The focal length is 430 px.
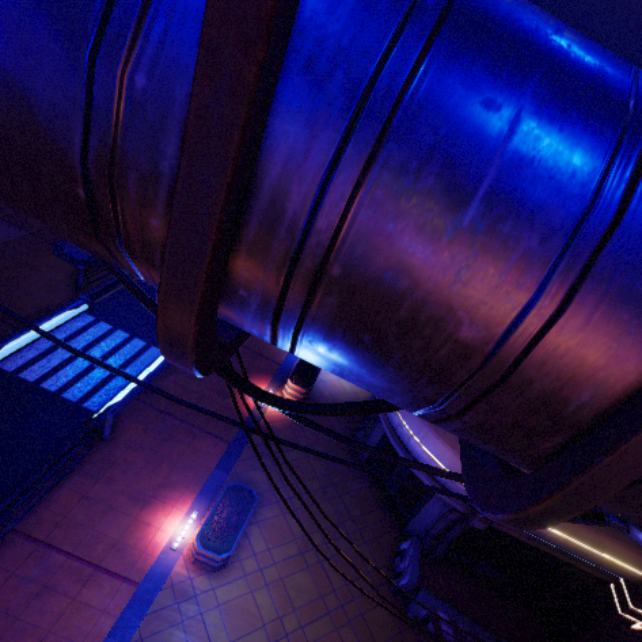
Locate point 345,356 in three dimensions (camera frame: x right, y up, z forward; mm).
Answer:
(100, -141, 1661)

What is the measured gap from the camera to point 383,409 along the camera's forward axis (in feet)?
11.7

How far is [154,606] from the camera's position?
1019 cm

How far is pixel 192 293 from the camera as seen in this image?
1.43 meters

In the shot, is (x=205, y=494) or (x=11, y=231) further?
(x=11, y=231)

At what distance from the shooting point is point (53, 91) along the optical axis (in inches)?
55.4

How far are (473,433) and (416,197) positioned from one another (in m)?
1.05

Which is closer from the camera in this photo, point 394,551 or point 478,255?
point 478,255

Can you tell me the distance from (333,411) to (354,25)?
2.93m

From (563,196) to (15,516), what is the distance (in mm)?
13507

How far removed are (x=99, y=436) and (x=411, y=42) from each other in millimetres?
14463

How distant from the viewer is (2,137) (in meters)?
1.55

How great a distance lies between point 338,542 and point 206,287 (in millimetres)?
13685

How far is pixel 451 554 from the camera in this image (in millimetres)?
13694

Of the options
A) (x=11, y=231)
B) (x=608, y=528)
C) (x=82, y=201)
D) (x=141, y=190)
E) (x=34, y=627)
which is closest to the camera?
(x=141, y=190)

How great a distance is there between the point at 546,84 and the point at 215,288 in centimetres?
118

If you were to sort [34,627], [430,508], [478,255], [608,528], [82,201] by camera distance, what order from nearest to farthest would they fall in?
1. [478,255]
2. [82,201]
3. [34,627]
4. [608,528]
5. [430,508]

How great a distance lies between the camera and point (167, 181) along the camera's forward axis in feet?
4.71

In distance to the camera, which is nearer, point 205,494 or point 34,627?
point 34,627

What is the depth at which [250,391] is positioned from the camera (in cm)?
385

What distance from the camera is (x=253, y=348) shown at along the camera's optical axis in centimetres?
1929

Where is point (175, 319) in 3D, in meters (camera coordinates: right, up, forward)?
(-0.48, 0.00, 1.52)

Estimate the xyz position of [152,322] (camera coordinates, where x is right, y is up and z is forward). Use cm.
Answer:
(-674, -15, 1857)
